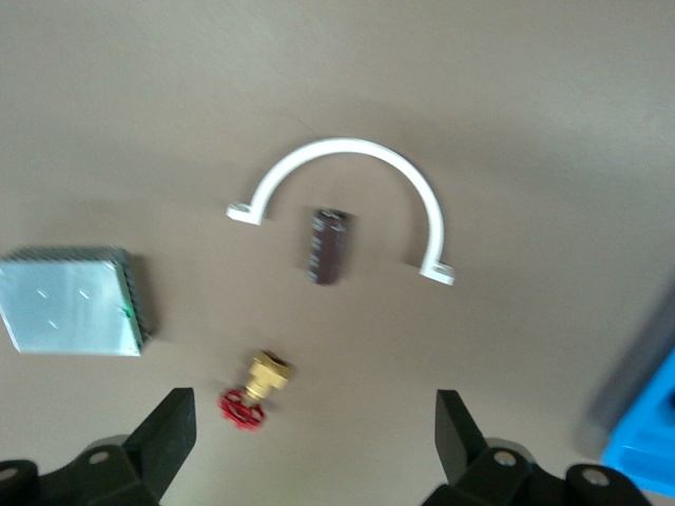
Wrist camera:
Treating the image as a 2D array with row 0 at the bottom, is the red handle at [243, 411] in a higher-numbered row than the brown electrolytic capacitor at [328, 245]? No.
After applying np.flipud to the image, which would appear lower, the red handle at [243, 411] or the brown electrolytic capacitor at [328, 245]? The brown electrolytic capacitor.
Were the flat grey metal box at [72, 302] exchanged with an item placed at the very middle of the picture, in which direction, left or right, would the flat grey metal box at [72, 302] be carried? Right.
